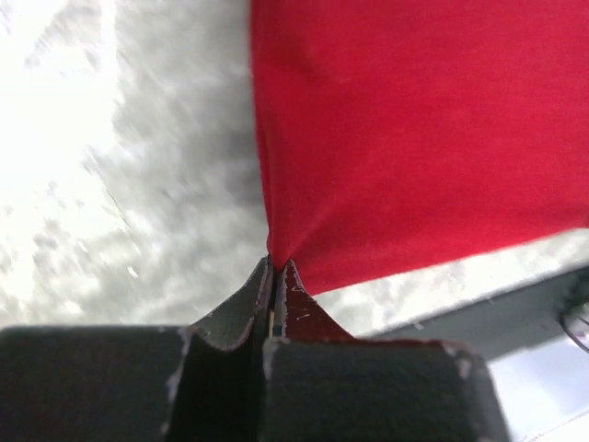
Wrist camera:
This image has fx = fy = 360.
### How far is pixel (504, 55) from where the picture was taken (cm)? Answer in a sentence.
Seen from the camera, pixel (504, 55) lies at a depth of 17.0cm.

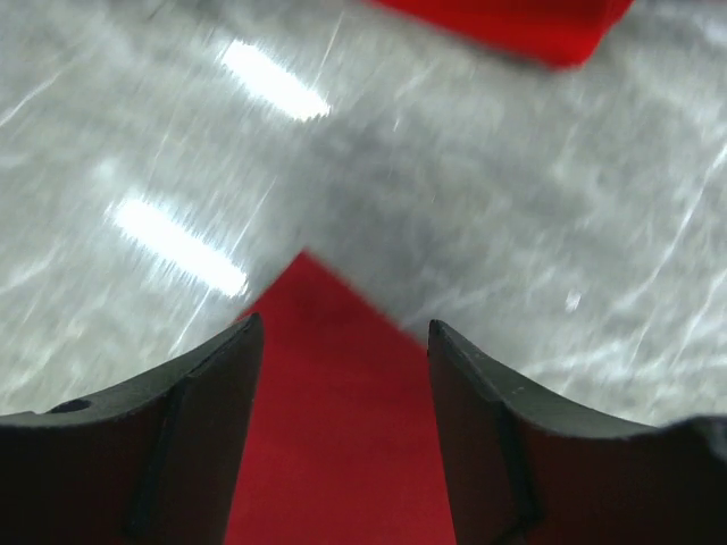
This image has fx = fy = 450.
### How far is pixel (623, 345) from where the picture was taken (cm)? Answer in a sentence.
Seen from the camera, pixel (623, 345) lies at a depth of 21.3cm.

